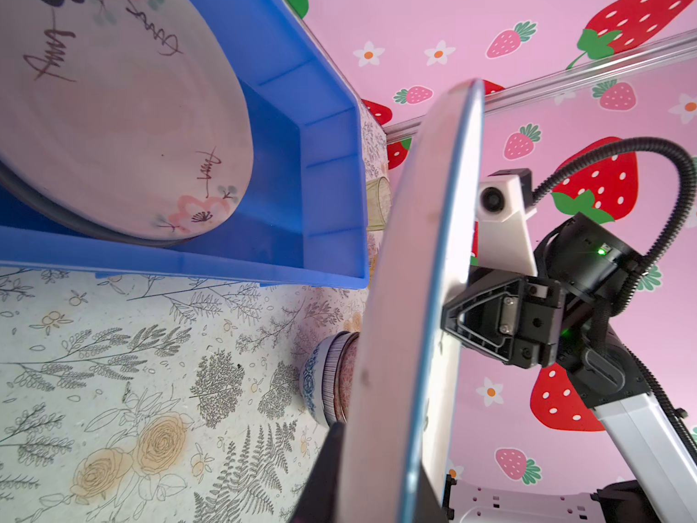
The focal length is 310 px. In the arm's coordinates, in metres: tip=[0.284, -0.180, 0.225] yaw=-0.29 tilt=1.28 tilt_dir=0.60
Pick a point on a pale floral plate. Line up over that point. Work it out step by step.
Pale floral plate: pixel (107, 114)
Going straight down, the gripper lands at: (26, 419)
Gap right in the picture ~ -0.026 m, after correcting for the viewing angle (in raw pixels, the point is right of the landing spot)
Gap up in the picture ~ 0.174 m
Picture right, in the arm's axes = (cos(yaw), sin(yaw)) = (cos(-0.29), sin(-0.29)) = (0.958, -0.286)
Picture up, in the arm's axes = (-sin(yaw), cos(yaw)) = (0.286, 0.958)
Move = gap right * picture right + gap up * picture up = -0.026 * (0.958, -0.286) + 0.174 * (0.286, 0.958) = (0.025, 0.174) m
Goal = tip + move = (0.284, -0.180) + (0.025, 0.174) = (0.309, -0.006) m
Length of the move = sqrt(0.025**2 + 0.174**2) = 0.176 m
Lined up to begin with (within 0.02 m)? 0.176 >= 0.02, so no
